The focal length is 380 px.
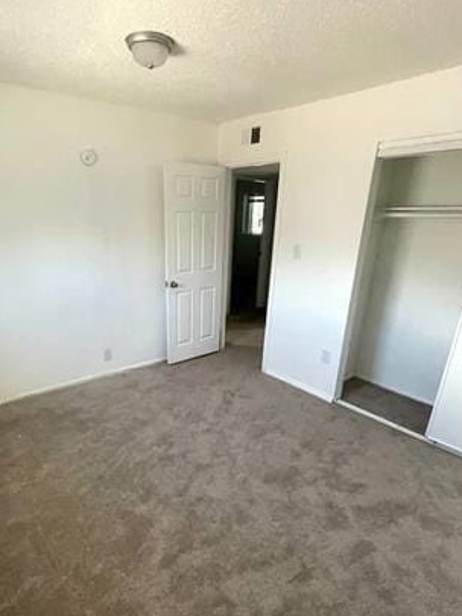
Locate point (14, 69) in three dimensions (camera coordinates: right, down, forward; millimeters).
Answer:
(-1372, -1461, 2478)

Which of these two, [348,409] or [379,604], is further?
[348,409]

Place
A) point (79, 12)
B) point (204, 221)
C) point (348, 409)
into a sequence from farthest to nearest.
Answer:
point (204, 221)
point (348, 409)
point (79, 12)

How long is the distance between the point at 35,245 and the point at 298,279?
2.26m

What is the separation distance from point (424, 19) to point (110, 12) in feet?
4.58

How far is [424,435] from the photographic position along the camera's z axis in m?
2.84

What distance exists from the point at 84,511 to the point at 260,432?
1388 mm

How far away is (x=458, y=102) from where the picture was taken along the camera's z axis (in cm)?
258

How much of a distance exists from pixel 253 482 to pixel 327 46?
2440 mm

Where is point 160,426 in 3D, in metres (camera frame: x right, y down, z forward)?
(-0.56, 0.94, 2.77)

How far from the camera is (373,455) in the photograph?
2586 mm

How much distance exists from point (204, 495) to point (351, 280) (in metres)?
2.01

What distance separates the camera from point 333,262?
327cm

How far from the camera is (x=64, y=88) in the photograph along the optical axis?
2903mm

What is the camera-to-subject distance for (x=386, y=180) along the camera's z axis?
3.47 metres

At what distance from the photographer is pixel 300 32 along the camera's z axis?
2077 millimetres

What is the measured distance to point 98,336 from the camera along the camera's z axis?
11.5ft

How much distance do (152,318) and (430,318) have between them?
8.42 ft

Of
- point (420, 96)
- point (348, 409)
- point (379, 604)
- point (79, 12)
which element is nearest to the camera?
point (379, 604)

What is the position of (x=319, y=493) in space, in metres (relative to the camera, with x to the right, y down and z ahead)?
(0.53, 1.12, 2.17)

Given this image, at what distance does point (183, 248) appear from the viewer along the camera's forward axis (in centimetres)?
384

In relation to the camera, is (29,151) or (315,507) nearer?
(315,507)

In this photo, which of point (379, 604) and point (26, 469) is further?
point (26, 469)
